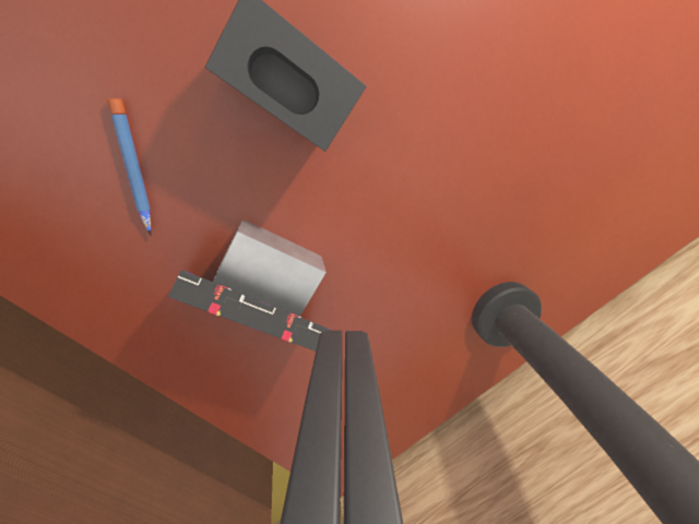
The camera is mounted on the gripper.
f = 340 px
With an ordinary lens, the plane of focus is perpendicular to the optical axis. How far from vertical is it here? 65°.
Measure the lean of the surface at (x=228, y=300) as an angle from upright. 62°.
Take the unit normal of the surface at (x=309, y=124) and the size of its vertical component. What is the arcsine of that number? 90°.
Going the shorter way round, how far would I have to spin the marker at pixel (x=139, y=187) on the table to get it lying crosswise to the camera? 89°.
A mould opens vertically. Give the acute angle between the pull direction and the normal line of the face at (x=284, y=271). 0°.
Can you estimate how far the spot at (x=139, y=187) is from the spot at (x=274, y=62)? 16.8 cm.
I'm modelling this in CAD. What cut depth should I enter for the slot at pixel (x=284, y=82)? 3.2 cm.
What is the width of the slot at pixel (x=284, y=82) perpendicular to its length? 2.9 cm.
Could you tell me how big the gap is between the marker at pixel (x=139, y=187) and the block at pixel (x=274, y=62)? 8.5 cm.
